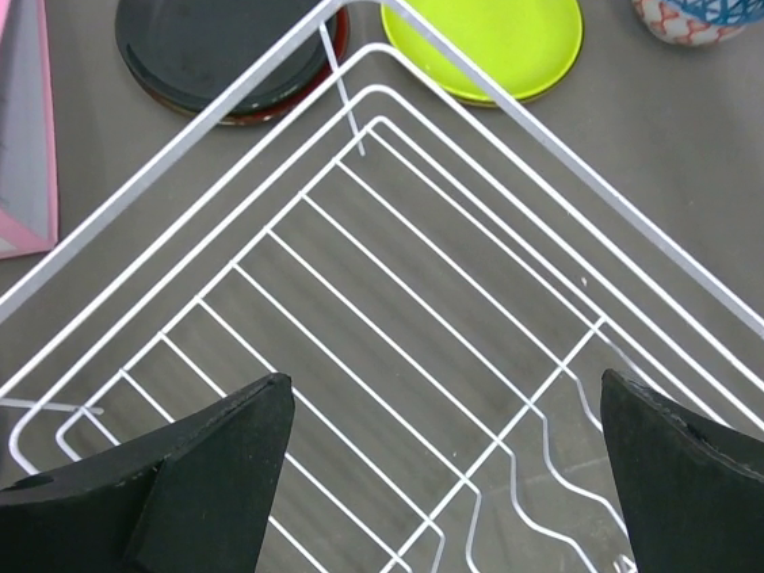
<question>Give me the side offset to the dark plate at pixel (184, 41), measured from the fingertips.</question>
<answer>Left 18.6 centimeters.</answer>
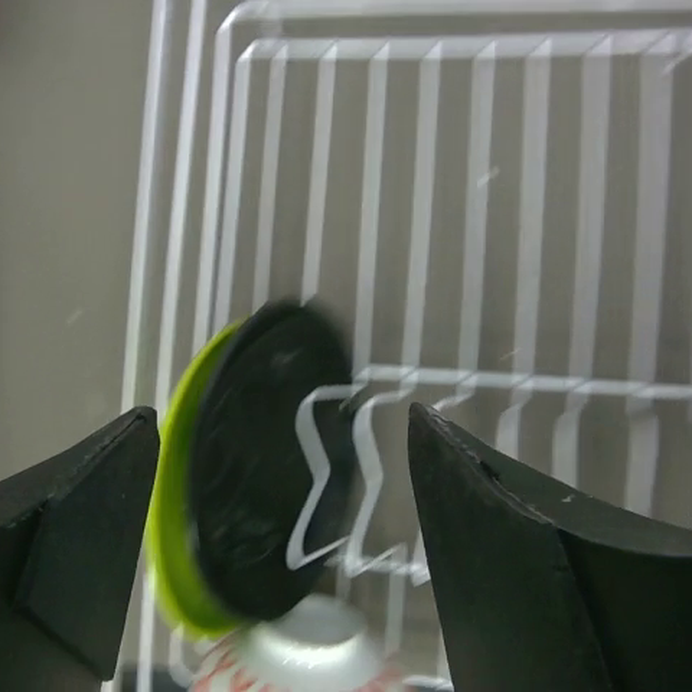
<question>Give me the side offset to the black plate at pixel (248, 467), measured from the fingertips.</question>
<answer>Left 1.3 centimeters.</answer>
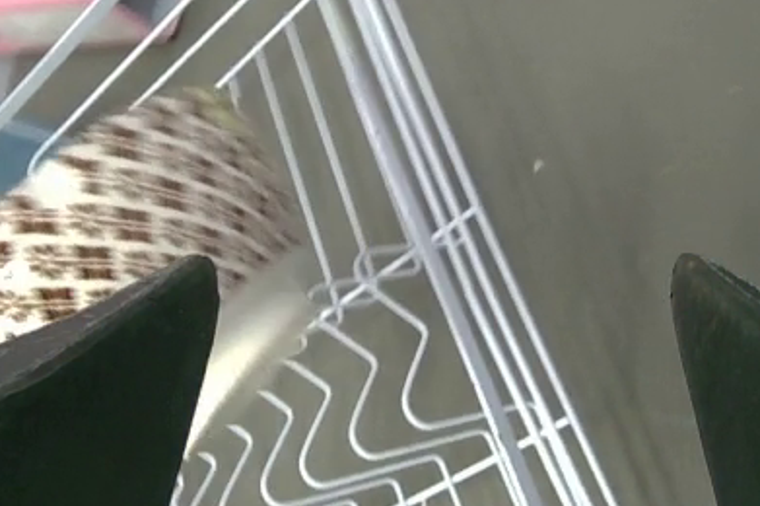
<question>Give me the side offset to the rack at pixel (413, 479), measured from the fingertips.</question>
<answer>Left 2.2 centimeters.</answer>
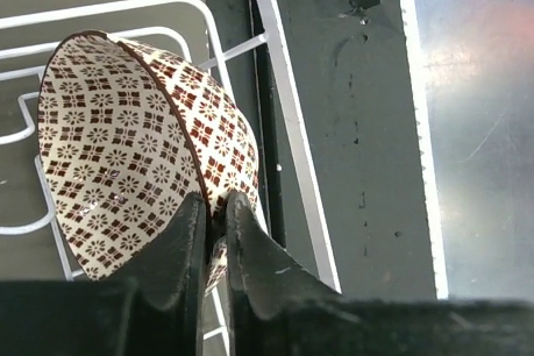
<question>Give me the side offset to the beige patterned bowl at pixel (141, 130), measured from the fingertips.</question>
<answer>Left 3.4 centimeters.</answer>
